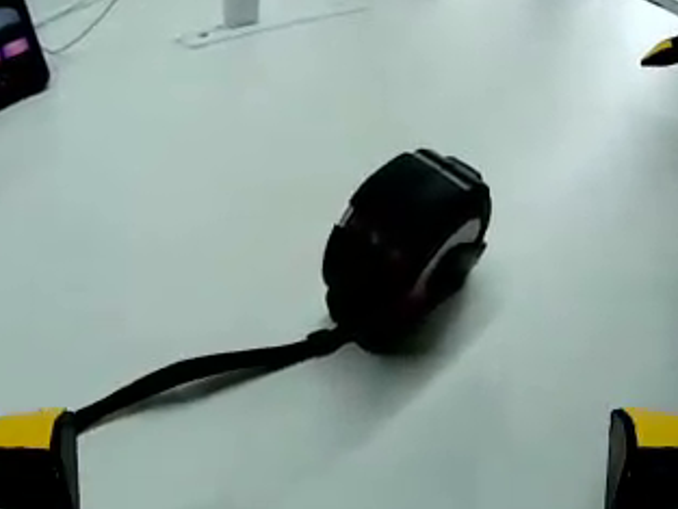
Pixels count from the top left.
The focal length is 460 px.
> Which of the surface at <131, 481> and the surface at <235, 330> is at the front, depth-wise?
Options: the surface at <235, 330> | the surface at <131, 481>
the surface at <131, 481>
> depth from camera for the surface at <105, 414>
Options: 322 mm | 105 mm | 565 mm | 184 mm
184 mm
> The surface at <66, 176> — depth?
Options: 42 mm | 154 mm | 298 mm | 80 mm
298 mm
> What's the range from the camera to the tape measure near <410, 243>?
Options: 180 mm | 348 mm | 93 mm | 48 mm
180 mm
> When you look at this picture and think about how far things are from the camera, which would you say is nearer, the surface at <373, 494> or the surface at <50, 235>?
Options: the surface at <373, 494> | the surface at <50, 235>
the surface at <373, 494>
